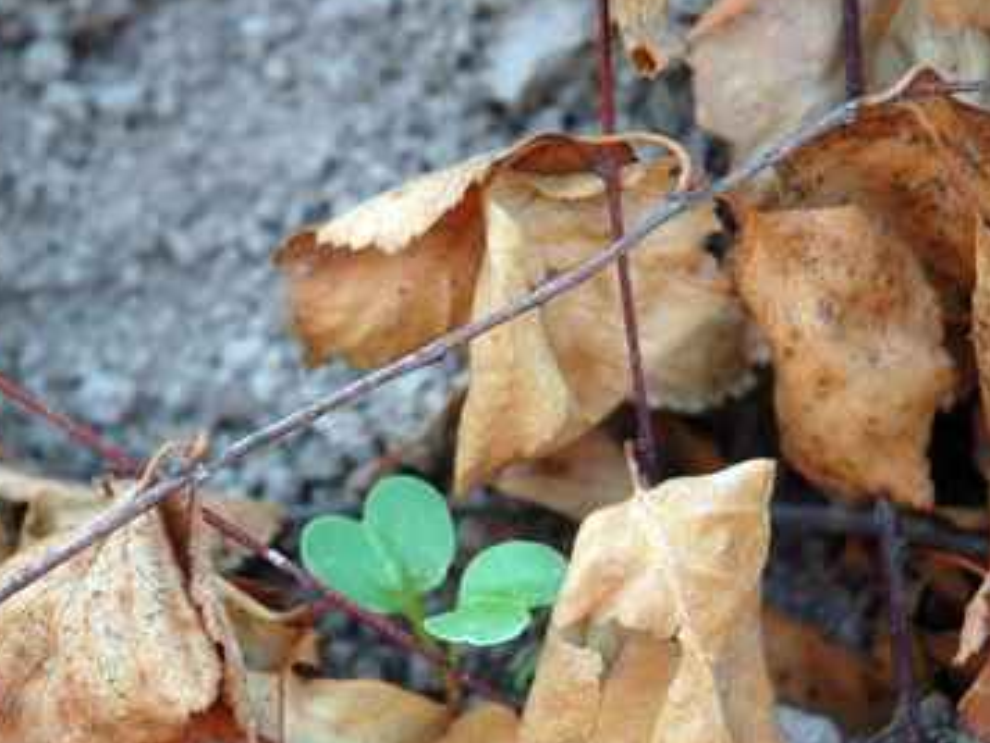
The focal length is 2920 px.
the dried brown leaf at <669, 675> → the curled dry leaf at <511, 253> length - 0.039 metres
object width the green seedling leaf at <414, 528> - 0.007 metres
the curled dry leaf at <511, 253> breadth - 0.041 metres
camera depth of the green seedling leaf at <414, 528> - 0.258 metres
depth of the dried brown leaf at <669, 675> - 0.248 metres
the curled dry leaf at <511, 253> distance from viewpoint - 0.255 metres
